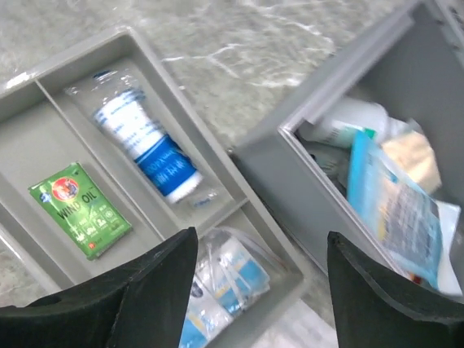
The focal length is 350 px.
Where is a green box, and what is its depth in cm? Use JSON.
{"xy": [69, 196], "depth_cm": 22.9}
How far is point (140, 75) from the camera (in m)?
0.271
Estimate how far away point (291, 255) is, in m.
0.278
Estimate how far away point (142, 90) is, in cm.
27.0
